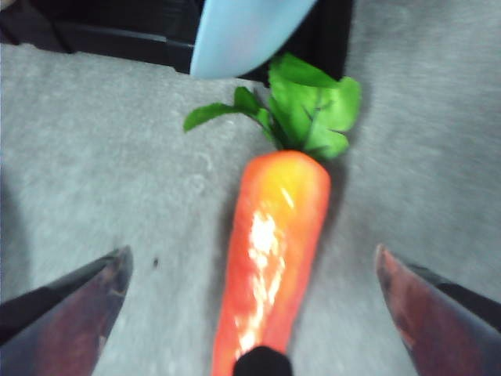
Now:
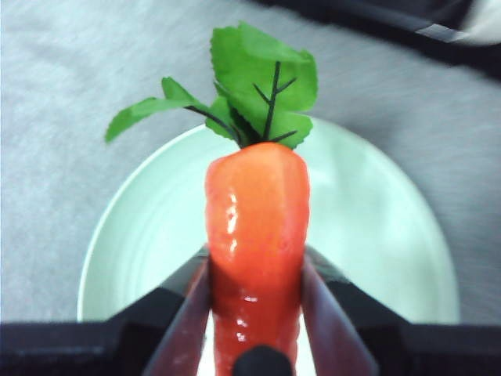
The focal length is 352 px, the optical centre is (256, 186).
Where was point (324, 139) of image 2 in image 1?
out of view
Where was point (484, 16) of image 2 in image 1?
out of view
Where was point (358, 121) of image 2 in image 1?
out of view
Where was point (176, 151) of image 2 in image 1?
out of view
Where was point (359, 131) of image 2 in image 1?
out of view
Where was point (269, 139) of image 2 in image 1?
moved
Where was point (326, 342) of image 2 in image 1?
on the gripper
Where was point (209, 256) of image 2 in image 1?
on the gripper
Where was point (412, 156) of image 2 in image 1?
out of view
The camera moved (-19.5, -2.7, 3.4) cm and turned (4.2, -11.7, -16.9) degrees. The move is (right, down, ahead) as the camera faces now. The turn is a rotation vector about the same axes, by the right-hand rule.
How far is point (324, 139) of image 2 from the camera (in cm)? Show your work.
In image 1: out of view, so can't triangulate
Estimated depth ≈ 21.4 cm
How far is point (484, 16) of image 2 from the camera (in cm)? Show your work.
In image 1: out of view, so can't triangulate
Estimated depth ≈ 20.8 cm
